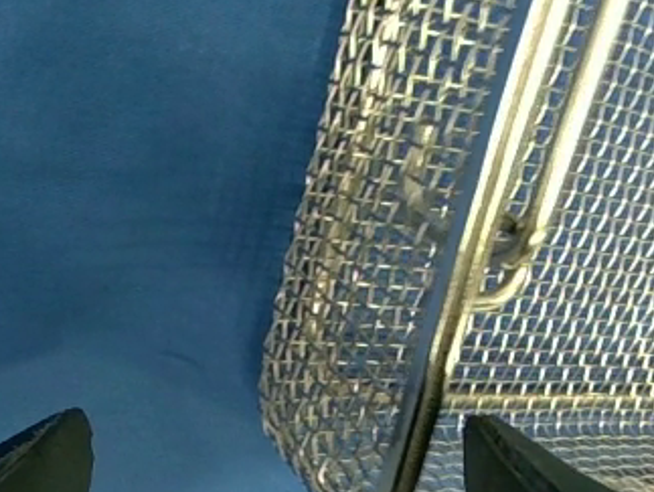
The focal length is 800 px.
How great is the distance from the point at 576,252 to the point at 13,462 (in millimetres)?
168

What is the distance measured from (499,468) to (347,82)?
8.9cm

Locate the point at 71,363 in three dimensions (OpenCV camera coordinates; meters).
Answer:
(-0.055, 0.025, 0.169)

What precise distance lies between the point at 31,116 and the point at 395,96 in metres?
0.079

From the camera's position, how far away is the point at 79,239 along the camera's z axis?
16.1cm

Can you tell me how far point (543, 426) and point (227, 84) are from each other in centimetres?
14.6

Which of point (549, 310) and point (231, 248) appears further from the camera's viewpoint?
point (549, 310)

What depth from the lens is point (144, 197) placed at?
165 mm

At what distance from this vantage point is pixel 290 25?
16.8 centimetres

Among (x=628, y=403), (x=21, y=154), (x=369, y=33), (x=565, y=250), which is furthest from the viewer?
(x=628, y=403)

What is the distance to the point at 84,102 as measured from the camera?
153mm

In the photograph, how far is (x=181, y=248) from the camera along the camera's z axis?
172 mm

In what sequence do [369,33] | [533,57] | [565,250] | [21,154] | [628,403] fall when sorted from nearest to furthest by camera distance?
[533,57] → [21,154] → [369,33] → [565,250] → [628,403]

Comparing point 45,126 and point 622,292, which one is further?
point 622,292

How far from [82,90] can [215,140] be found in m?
0.029

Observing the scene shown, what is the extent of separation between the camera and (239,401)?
0.193 m

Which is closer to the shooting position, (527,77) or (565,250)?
(527,77)

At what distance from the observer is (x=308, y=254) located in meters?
0.181

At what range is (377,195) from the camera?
187 millimetres

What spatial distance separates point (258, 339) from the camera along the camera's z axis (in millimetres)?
189

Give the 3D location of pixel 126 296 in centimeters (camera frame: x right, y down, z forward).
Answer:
(-4.3, 1.1, 17.0)

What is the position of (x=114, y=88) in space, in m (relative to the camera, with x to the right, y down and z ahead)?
(-0.041, -0.030, 0.155)

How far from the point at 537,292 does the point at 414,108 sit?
0.235 feet
